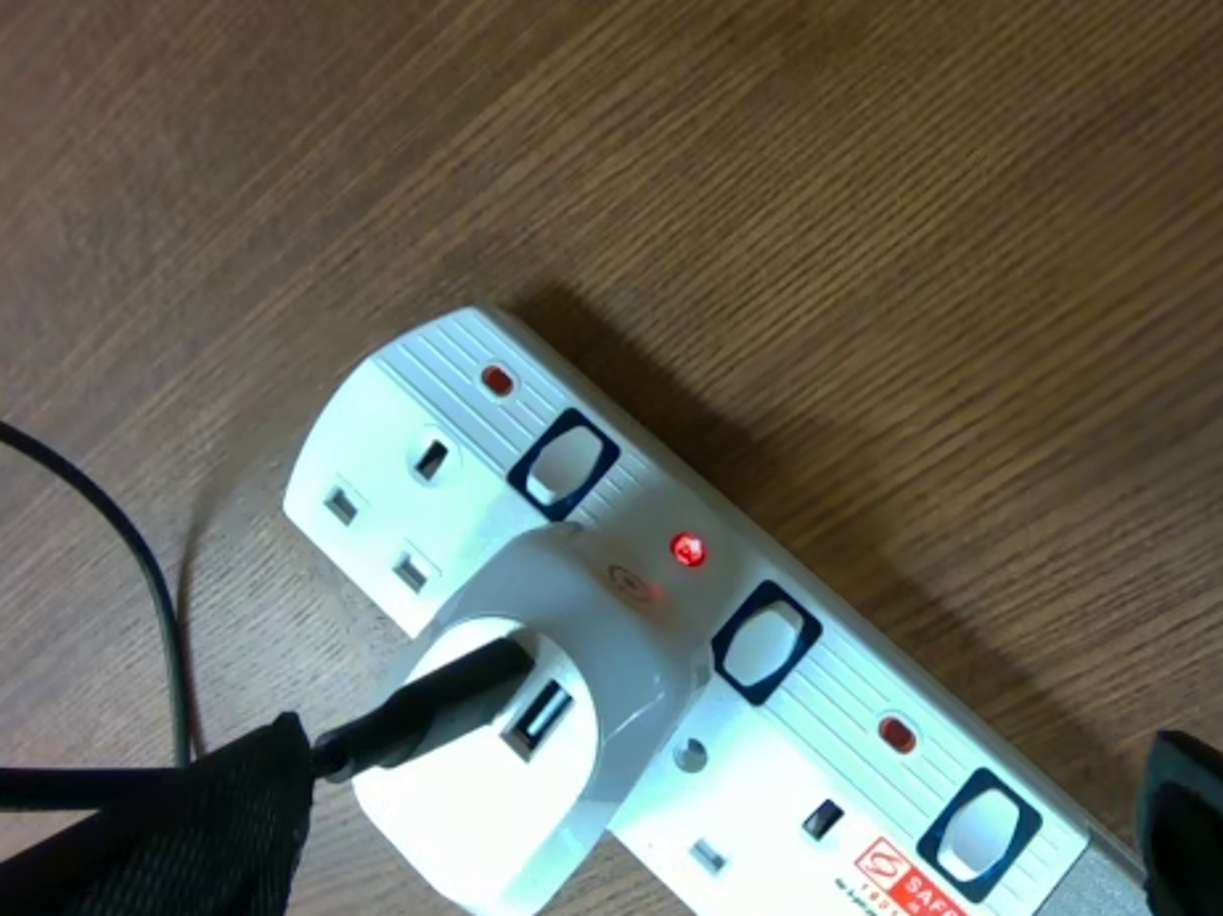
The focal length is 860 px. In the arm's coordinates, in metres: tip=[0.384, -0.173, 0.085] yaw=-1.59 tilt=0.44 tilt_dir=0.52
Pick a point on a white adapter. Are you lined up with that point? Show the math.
White adapter: at (536, 724)
Spot straight below the gripper: (817, 615)
Offset right in the image ≈ -0.041 m
Offset up in the image ≈ -0.012 m
Image right, in the arm's axes = (cos(yaw), sin(yaw)) = (cos(-1.59), sin(-1.59)) = (-0.019, -1.000)
Image up, in the arm's axes = (-sin(yaw), cos(yaw)) = (1.000, -0.019)
Move = offset right × image right + offset up × image up = -0.041 × (-0.019, -1.000) + (-0.012) × (1.000, -0.019) = (-0.011, 0.041) m
New position = tip + move = (0.384, -0.173) + (-0.011, 0.041) = (0.373, -0.132) m
Distance to move = √((-0.011)² + 0.041²) = 0.042 m
Lined up (within 0.02 m)? 0.042 ≥ 0.02, so no
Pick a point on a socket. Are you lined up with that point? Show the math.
Socket: at (787, 750)
Spot straight below the gripper: (817, 615)
Offset right in the image ≈ -0.005 m
Offset up in the image ≈ -0.025 m
Image right, in the arm's axes = (cos(yaw), sin(yaw)) = (cos(-1.59), sin(-1.59)) = (-0.019, -1.000)
Image up, in the arm's axes = (-sin(yaw), cos(yaw)) = (1.000, -0.019)
Move = offset right × image right + offset up × image up = -0.005 × (-0.019, -1.000) + (-0.025) × (1.000, -0.019) = (-0.025, 0.005) m
New position = tip + move = (0.384, -0.173) + (-0.025, 0.005) = (0.359, -0.168) m
Distance to move = √((-0.025)² + 0.005²) = 0.025 m
Lined up (within 0.02 m)? 0.025 ≥ 0.02, so no
